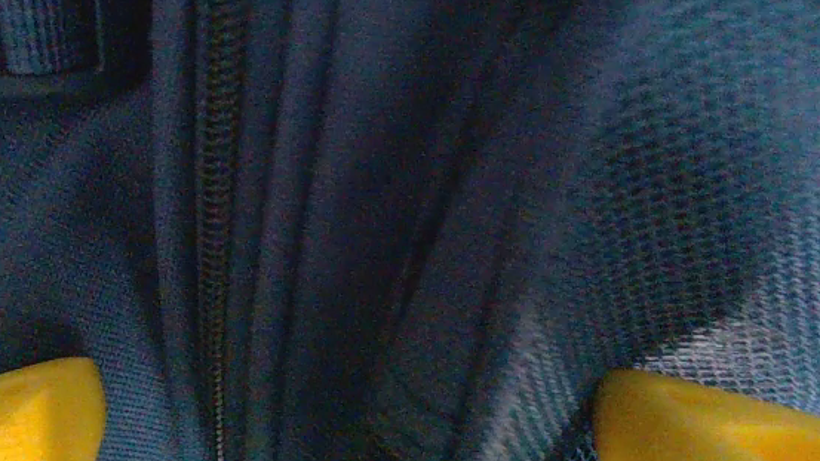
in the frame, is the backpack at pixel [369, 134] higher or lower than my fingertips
higher
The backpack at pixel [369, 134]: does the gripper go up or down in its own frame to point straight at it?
up
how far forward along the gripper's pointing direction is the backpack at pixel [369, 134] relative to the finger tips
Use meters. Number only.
0.010
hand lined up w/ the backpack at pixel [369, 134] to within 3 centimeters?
nope
